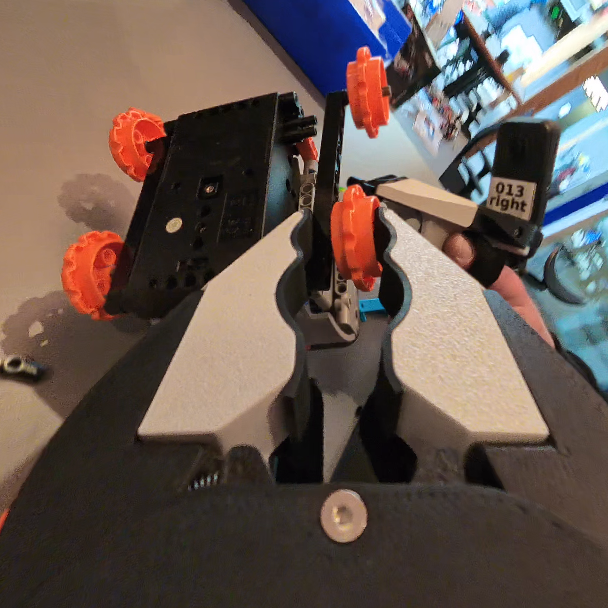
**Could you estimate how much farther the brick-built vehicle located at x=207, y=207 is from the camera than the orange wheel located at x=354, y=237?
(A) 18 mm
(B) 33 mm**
B

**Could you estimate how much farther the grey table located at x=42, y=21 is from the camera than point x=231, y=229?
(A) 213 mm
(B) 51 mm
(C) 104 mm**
C

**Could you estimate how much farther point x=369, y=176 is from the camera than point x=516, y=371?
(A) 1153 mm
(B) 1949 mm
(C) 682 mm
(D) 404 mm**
D

